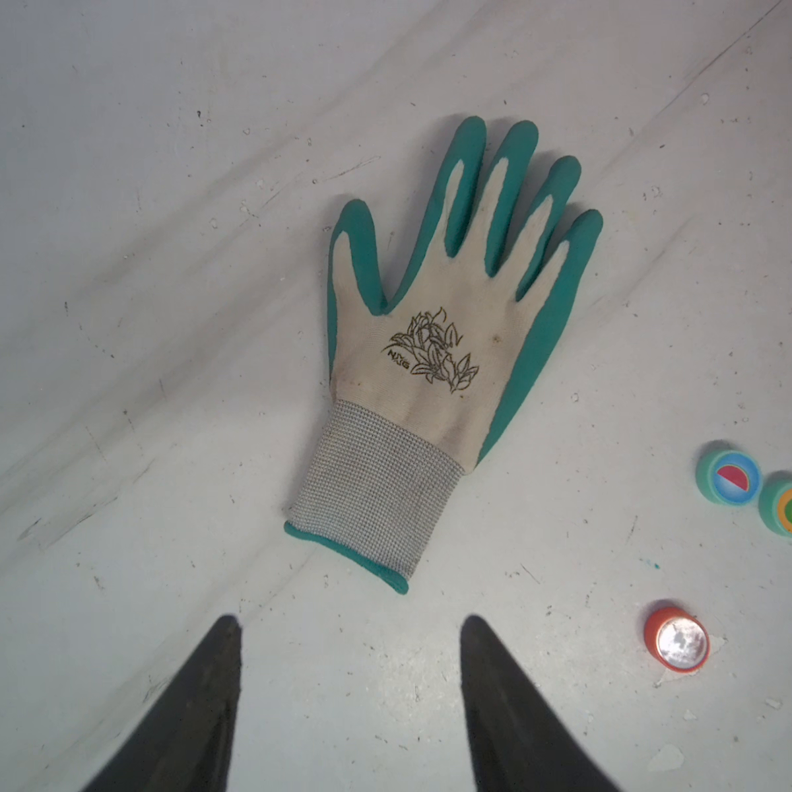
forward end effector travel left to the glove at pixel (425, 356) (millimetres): 150
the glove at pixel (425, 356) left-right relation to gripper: right
